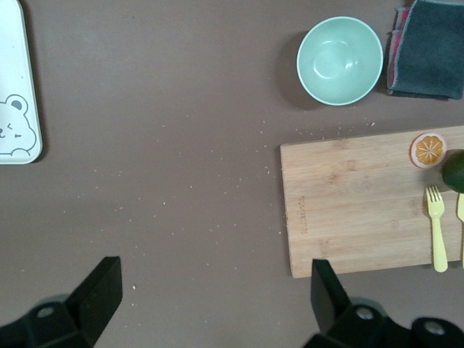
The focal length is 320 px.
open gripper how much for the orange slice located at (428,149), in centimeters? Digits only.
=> 6.0
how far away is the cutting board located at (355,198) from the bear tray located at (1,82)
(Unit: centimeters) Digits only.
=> 59.3
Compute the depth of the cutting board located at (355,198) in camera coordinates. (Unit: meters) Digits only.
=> 0.527
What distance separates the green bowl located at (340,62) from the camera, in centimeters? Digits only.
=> 48.4
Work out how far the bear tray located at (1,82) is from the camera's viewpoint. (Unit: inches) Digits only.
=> 19.7
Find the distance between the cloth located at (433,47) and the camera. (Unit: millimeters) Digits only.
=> 474
